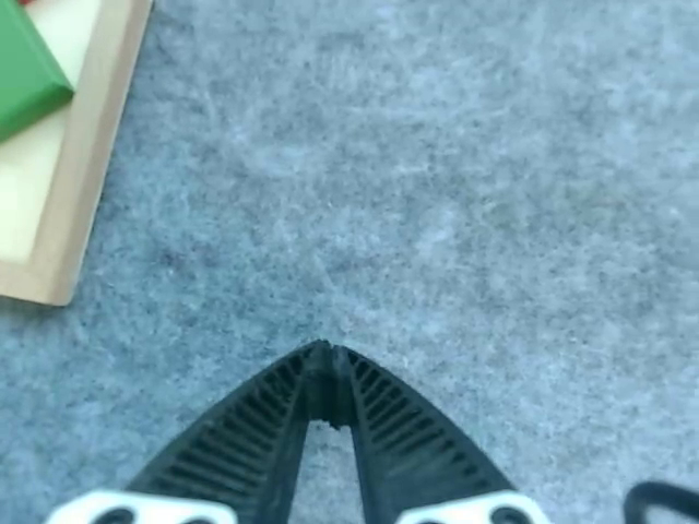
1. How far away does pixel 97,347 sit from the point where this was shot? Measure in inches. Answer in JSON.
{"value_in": 5.3}
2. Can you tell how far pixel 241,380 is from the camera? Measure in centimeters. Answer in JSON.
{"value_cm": 13.2}
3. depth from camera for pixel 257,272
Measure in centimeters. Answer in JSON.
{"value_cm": 13.6}
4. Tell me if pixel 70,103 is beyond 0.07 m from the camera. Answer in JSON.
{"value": true}
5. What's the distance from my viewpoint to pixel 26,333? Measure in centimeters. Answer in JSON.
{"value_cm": 13.6}
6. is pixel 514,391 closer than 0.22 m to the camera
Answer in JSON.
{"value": true}
